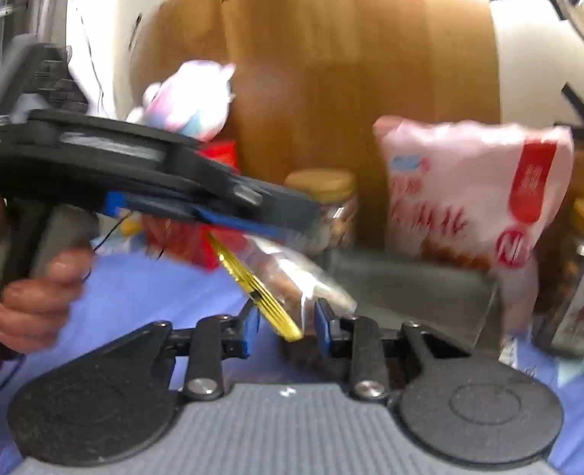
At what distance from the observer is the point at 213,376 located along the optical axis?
61 millimetres

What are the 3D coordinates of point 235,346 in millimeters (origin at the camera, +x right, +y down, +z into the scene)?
(-20, 38, 91)

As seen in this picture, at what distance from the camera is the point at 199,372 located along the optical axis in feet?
0.204

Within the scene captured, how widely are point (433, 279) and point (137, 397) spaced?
9.80 inches

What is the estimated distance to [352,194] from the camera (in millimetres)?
360

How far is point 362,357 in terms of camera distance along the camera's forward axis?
2.77 inches

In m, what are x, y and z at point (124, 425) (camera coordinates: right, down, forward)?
(-0.034, 0.038, 0.040)

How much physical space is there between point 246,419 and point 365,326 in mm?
55

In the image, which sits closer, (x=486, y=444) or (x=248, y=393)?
(x=486, y=444)

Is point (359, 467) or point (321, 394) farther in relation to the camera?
point (321, 394)

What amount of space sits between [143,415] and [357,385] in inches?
1.90

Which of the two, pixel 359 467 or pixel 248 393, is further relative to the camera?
pixel 248 393

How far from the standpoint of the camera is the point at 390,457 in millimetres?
36

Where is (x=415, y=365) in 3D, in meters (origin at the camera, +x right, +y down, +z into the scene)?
(0.034, 0.035, 0.065)

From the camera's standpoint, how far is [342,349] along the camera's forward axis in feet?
0.303

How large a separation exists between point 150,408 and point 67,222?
112 millimetres

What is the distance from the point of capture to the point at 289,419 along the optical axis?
0.153 feet

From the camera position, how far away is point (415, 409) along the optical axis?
4.5cm

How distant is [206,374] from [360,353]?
4.2cm

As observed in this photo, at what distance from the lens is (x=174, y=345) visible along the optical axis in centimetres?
8.1
